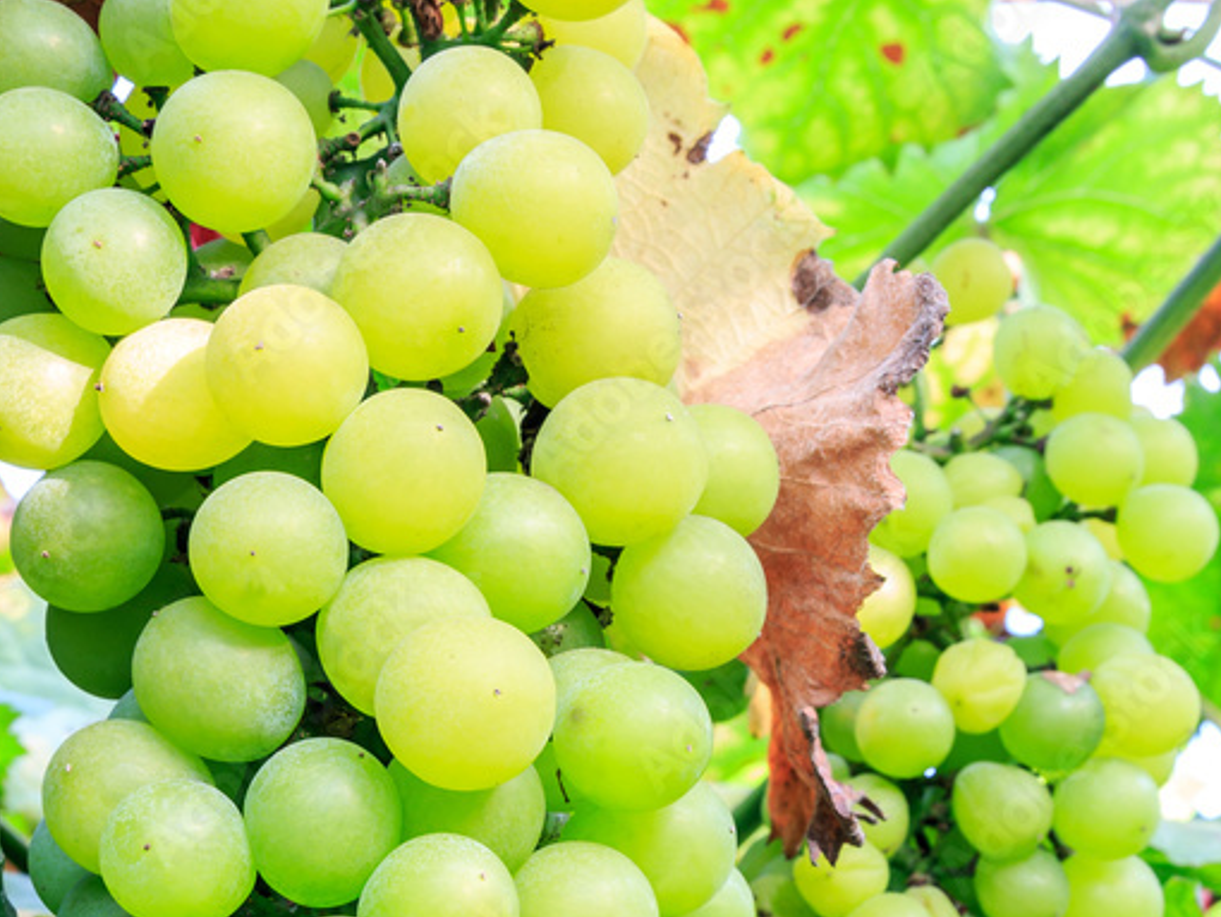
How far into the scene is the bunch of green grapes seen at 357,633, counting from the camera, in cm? Around 23.6 centimeters.
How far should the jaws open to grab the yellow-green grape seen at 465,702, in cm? Probably around 1.6 centimeters.
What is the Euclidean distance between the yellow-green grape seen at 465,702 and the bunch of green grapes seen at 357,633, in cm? About 1.6 centimeters.
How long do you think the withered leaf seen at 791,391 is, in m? 0.096 meters end to end.
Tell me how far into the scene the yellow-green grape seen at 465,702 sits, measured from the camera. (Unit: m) Looks like 0.225 meters.
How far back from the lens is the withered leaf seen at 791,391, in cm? It's about 28.9 centimeters away.
